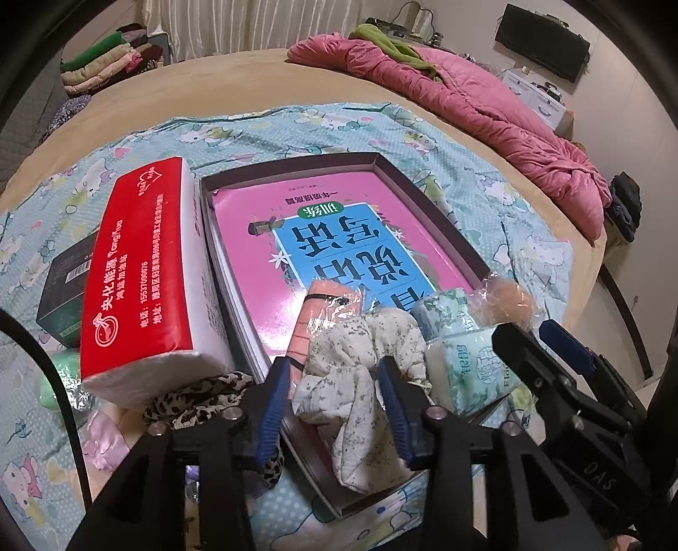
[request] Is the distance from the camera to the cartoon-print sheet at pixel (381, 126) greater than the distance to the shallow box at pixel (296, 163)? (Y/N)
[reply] Y.
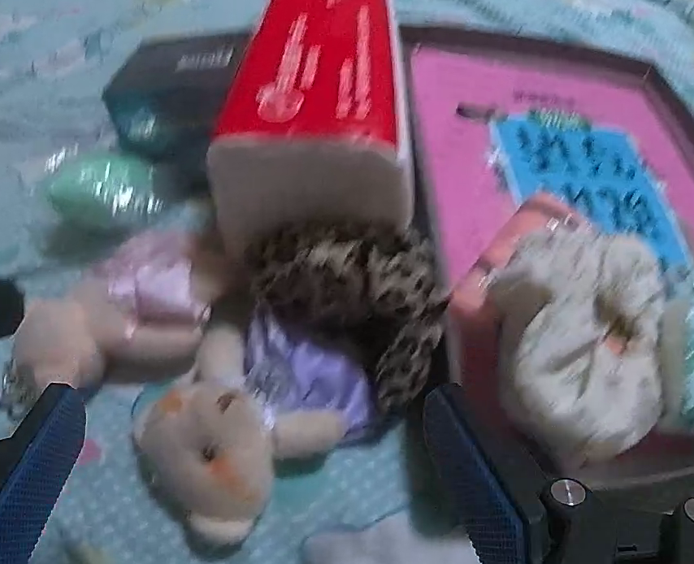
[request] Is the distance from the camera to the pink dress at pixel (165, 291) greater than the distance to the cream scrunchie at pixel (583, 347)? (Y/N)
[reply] Y.
